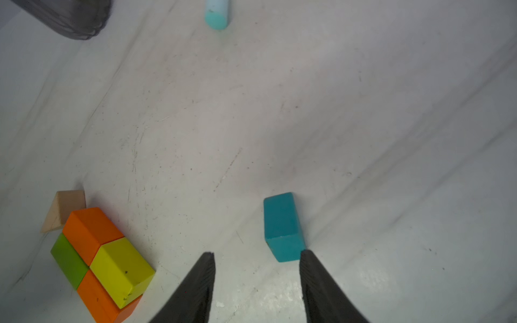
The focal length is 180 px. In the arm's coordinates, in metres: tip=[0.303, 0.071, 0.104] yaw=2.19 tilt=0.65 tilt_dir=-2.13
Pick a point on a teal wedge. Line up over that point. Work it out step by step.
Teal wedge: at (282, 224)
Where the gripper would land: (276, 231)
Error right in the picture ≈ 0.004 m
Error up in the picture ≈ 0.006 m
Picture right, in the arm's axes = (cos(yaw), sin(yaw)) = (cos(2.19), sin(2.19)) = (-0.580, 0.814)
Picture up, in the arm's axes = (-sin(yaw), cos(yaw)) = (-0.814, -0.580)
Move = error right * picture right + error up * picture up = 0.004 * (-0.580, 0.814) + 0.006 * (-0.814, -0.580) = (-0.007, 0.000) m
Target = tip + move = (0.303, 0.071) + (-0.007, 0.000) = (0.296, 0.071) m
Distance to move = sqrt((-0.007)^2 + 0.000^2) = 0.007 m
Lined up before the move (within 0.02 m)? 0.007 < 0.02, so yes
